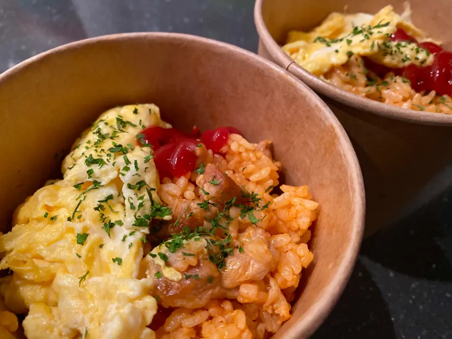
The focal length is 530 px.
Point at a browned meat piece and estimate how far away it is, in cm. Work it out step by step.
Position in the image: (189, 286)
Endpoints: (155, 290), (220, 283)
Apparent size = sqrt((220 - 155)^2 + (290 - 283)^2) = 65 px
Real size: about 2.4 cm
Depth = focal length * real size / apparent size = 530 * 2.4 / 65 = 19.6 cm
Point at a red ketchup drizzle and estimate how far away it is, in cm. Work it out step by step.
Position in the image: (181, 147)
Endpoints: (140, 145), (239, 133)
Apparent size = sqrt((239 - 140)^2 + (145 - 133)^2) = 100 px
Real size: about 4.4 cm
Depth = focal length * real size / apparent size = 530 * 4.4 / 100 = 23.3 cm
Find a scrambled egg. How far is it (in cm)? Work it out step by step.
Position in the image: (357, 41)
Endpoints: (282, 48), (423, 36)
Apparent size = sqrt((423 - 282)^2 + (48 - 36)^2) = 142 px
Real size: about 7.3 cm
Depth = focal length * real size / apparent size = 530 * 7.3 / 142 = 27.2 cm
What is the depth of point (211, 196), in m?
0.216
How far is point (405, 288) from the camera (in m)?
0.277
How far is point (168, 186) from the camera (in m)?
0.224
